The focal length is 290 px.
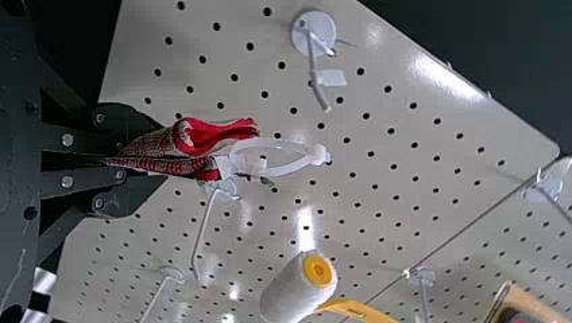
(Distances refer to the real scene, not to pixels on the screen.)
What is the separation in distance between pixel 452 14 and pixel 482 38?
0.112 feet

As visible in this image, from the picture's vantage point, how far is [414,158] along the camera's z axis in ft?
0.924

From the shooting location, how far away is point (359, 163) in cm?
28.6

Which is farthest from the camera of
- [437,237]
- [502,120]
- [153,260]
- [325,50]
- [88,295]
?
[88,295]

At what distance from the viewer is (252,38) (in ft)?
0.745

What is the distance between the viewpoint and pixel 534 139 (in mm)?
270

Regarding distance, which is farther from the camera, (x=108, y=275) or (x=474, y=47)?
(x=108, y=275)

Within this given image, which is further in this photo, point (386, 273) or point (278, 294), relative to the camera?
point (386, 273)

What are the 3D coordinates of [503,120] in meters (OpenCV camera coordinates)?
(0.195, -0.036, 0.259)

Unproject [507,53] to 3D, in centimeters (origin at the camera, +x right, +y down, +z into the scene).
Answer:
(18.3, -8.9, 23.9)

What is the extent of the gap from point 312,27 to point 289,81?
0.046 metres

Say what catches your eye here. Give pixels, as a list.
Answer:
- gloves [203,141]

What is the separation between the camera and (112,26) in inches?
9.58

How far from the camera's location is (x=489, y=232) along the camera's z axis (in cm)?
33.3

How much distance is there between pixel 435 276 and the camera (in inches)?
14.86

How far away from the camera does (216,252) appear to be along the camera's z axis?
0.362 metres

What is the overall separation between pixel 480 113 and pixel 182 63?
261 mm

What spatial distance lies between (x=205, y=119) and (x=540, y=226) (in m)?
0.384
